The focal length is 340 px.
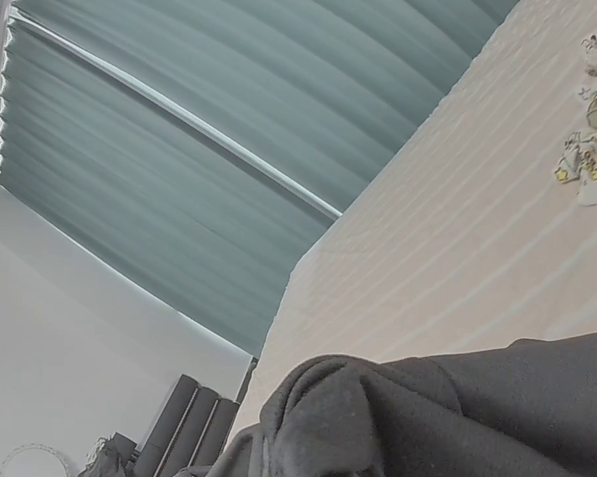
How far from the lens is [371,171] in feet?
5.773

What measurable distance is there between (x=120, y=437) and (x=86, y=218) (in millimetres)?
1653

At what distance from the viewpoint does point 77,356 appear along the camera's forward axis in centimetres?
216.4

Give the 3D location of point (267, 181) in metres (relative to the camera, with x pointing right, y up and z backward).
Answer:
(-0.176, 0.322, -1.908)

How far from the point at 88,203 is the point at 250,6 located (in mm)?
1820

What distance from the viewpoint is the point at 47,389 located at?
6.308 ft

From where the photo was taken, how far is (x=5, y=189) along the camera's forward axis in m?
2.396

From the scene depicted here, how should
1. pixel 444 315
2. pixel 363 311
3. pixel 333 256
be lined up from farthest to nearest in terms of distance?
pixel 333 256
pixel 363 311
pixel 444 315

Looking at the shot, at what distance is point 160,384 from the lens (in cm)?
236.6

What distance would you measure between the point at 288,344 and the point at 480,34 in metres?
1.548

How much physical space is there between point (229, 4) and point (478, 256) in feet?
5.200

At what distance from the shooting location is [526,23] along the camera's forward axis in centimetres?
82.3

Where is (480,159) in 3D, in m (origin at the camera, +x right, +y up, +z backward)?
(0.410, 0.179, -0.709)

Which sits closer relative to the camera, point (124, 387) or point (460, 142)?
point (460, 142)

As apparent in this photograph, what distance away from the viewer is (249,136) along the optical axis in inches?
70.21

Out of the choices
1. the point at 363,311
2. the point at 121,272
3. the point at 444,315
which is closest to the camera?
the point at 444,315

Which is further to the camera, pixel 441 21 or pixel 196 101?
pixel 196 101

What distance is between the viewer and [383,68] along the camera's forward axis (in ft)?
4.838

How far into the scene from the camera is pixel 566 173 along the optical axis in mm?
408

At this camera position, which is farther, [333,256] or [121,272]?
[121,272]

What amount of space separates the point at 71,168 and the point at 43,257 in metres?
0.798

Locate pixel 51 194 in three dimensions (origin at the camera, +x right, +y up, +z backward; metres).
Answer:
(-1.988, 0.372, -2.307)

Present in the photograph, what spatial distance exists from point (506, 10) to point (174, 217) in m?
2.204
